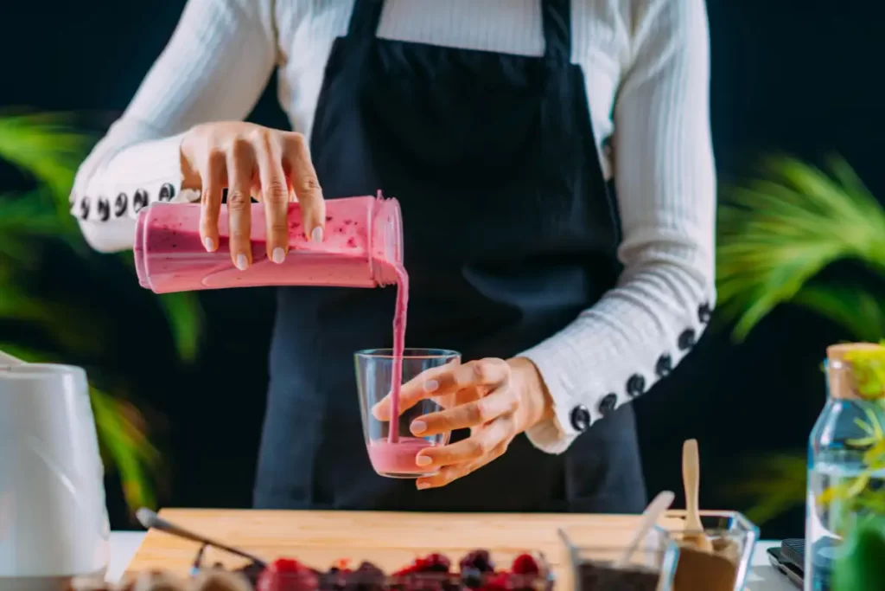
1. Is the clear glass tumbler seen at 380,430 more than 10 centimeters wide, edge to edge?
no
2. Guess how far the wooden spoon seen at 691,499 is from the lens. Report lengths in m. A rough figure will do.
It's 1.12 meters away.
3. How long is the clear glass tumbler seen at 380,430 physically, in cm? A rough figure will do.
10 centimeters or so.
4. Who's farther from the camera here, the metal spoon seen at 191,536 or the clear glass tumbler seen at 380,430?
The clear glass tumbler is further away.
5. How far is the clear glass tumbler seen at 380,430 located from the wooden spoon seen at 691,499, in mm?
About 257 millimeters apart.
